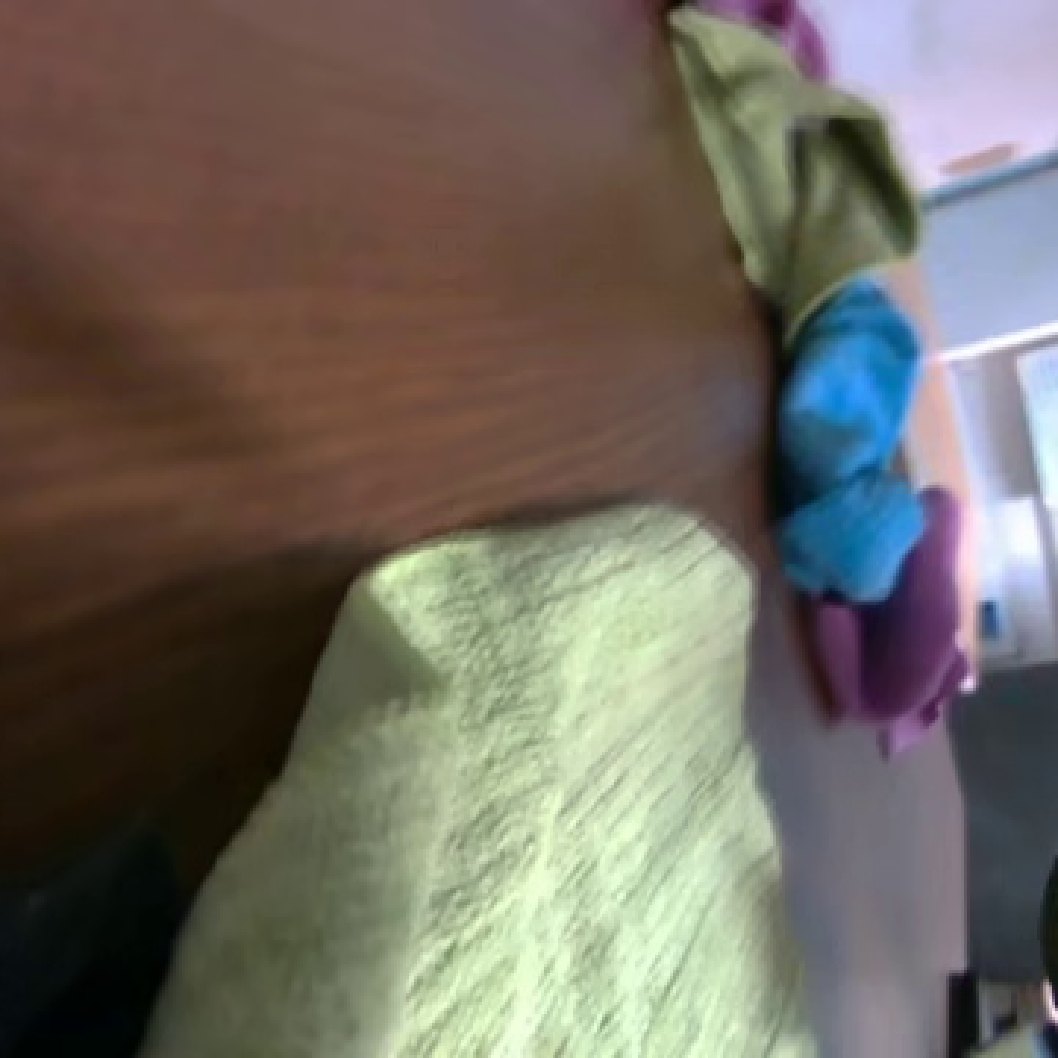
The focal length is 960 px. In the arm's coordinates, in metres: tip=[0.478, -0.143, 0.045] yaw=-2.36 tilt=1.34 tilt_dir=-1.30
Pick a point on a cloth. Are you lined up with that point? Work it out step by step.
Cloth: at (492, 891)
Where the gripper would land if lowered straight down: (178, 909)
Offset right in the picture ≈ 0.053 m
Offset up in the picture ≈ 0.011 m
Picture right, in the arm's axes = (cos(yaw), sin(yaw)) = (cos(-2.36), sin(-2.36)) = (-0.710, -0.704)
Picture up, in the arm's axes = (-sin(yaw), cos(yaw)) = (0.704, -0.710)
Move = offset right · picture right + offset up · picture up = 0.053 · (-0.710, -0.704) + 0.011 · (0.704, -0.710) = (-0.030, -0.045) m
Goal = tip + move = (0.478, -0.143) + (-0.030, -0.045) = (0.448, -0.188) m
Distance to move = √((-0.030)² + (-0.045)²) = 0.054 m
Lined up (within 0.02 m)? 0.054 ≥ 0.02, so no
